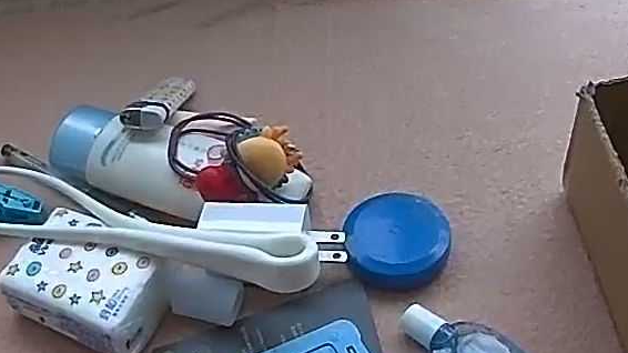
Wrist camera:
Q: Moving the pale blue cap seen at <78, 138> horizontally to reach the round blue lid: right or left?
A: right
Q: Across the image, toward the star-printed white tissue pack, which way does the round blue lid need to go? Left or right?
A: left
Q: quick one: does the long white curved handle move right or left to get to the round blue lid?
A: right
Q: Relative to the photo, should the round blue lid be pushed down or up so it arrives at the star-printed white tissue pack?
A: down
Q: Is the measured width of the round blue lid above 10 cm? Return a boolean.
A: false
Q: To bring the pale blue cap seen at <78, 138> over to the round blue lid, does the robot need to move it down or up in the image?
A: down
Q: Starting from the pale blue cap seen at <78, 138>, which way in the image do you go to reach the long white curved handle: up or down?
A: down
